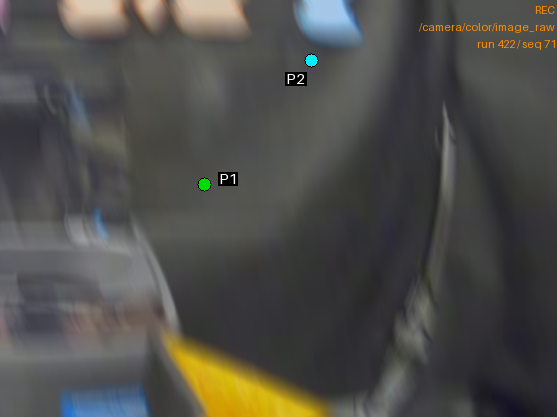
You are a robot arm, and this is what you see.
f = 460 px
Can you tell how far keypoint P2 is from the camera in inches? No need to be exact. 31 in, roughly.
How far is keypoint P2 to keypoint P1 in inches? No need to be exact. Close to 13 in.
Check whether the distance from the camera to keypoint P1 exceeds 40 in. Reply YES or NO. NO
